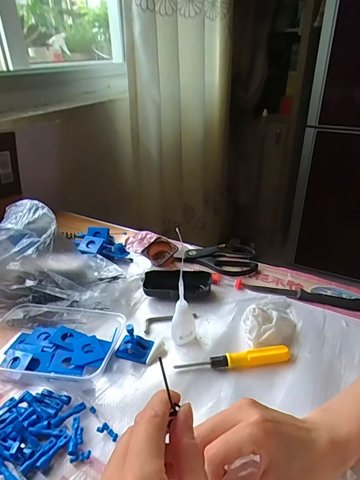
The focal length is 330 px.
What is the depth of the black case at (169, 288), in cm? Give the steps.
Opposite edges: (142, 284), (211, 287)
Real size parallel to the image plane ≈ 10.9 cm
Apparent size = √((211 - 142)² + (287 - 284)²) = 69 px
Distance from the camera = focal length × real size / apparent size = 330 × 10.9 / 69 = 52.1 cm
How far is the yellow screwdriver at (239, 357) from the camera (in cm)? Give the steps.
Opposite edges: (175, 369), (290, 352)
Real size parallel to the image plane ≈ 14.5 cm
Apparent size = √((290 - 175)² + (369 - 352)²) = 116 px
Distance from the camera = focal length × real size / apparent size = 330 × 14.5 / 116 = 41.2 cm
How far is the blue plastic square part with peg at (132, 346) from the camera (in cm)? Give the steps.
Opposite edges: (132, 324), (118, 357)
Real size parallel to the image plane ≈ 4.6 cm
Apparent size = √((132 - 118)² + (357 - 324)²) = 36 px
Distance from the camera = focal length × real size / apparent size = 330 × 4.6 / 36 = 42.2 cm
